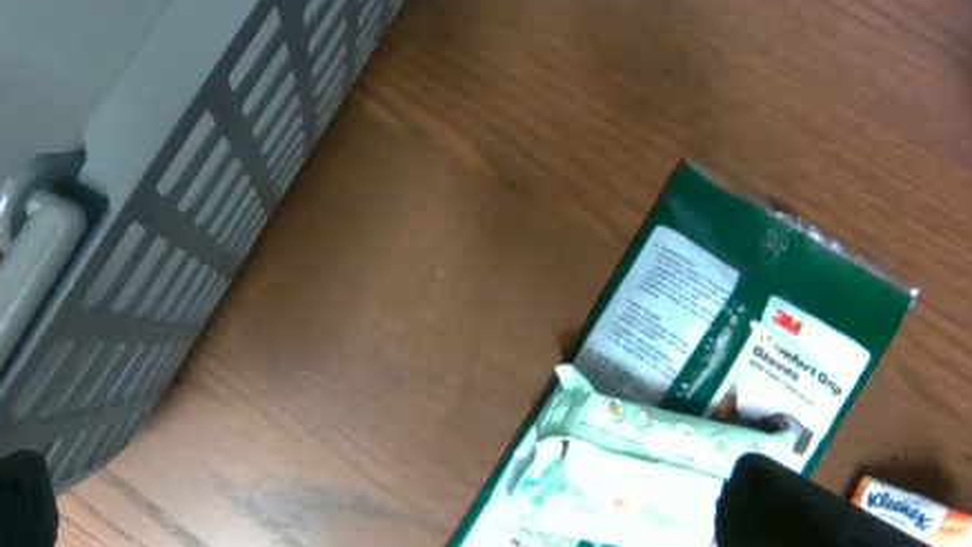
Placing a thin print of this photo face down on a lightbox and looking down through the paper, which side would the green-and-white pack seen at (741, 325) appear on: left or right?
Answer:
Left.
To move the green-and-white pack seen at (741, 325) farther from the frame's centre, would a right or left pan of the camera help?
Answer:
Left.
